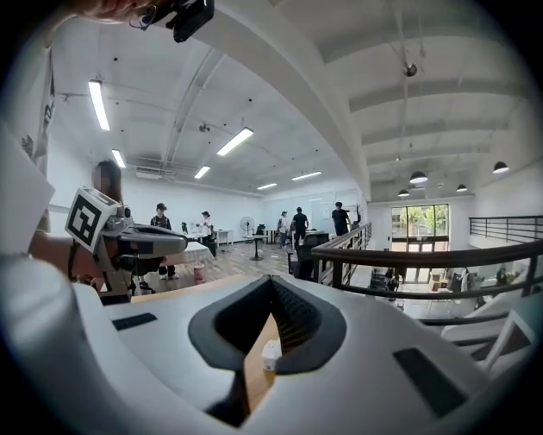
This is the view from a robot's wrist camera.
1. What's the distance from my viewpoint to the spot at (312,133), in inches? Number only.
138.6
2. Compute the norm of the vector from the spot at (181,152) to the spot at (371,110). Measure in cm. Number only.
619.9
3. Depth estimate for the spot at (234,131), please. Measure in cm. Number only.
340.2
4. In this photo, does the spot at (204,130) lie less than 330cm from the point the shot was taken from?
Yes
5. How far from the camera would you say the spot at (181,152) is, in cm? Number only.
411.9
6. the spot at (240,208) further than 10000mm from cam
No
